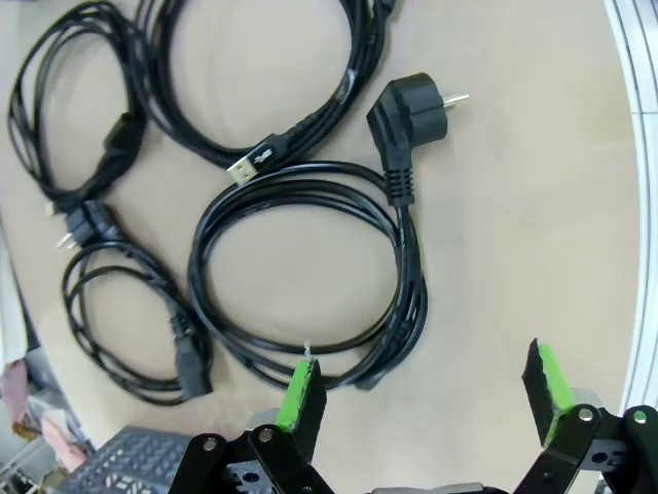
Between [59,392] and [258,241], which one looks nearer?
[258,241]

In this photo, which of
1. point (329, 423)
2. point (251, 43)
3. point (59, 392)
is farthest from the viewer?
point (59, 392)

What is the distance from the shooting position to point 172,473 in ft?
0.854

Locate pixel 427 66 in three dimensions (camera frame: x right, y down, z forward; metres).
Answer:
(0.056, -0.108, 0.193)

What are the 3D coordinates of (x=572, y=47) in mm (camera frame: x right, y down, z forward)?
(147, -124, 167)

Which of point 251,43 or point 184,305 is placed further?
point 184,305

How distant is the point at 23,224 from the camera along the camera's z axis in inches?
12.05

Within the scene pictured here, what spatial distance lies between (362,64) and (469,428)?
0.858 feet

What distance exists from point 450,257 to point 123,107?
0.260 m

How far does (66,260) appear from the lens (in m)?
0.299

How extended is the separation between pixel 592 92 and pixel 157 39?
0.946 ft

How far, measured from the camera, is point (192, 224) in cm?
25.3

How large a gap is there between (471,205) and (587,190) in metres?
0.078

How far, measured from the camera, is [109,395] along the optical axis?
338 millimetres

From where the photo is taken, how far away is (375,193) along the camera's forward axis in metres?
0.220

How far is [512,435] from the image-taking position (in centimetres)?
24.3

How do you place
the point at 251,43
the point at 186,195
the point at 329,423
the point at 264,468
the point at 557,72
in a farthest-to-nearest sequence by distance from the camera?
the point at 329,423
the point at 186,195
the point at 251,43
the point at 557,72
the point at 264,468

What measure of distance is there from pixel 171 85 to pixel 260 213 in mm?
114

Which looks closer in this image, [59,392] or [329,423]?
[329,423]

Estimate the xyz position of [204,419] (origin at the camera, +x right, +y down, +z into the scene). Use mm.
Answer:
(-117, 153, 307)

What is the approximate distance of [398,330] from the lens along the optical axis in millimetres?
215

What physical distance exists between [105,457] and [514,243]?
40.1 centimetres

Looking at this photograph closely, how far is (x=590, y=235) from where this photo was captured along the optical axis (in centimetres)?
19.5
